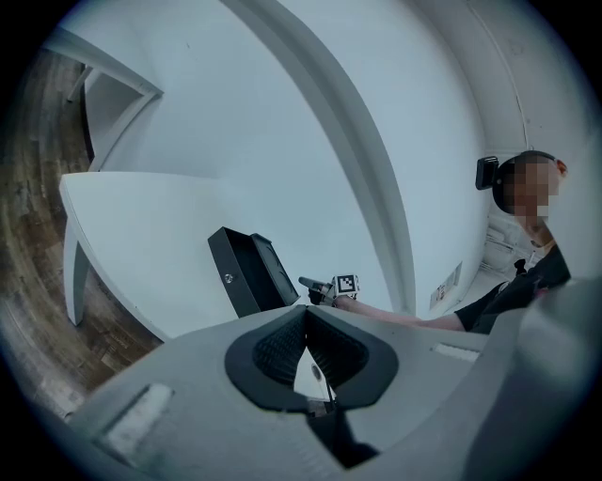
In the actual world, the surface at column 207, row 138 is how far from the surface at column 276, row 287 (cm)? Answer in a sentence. The surface at column 276, row 287 lies at a distance from the surface at column 207, row 138 of about 70.0 centimeters.
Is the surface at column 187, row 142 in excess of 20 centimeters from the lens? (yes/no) yes
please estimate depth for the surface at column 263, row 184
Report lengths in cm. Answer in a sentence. Along the camera's viewing axis, the surface at column 263, row 184 is 61.7 centimeters out.
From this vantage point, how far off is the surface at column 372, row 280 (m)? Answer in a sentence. The surface at column 372, row 280 has a depth from the camera of 0.910 meters.
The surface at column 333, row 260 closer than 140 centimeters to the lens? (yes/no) yes
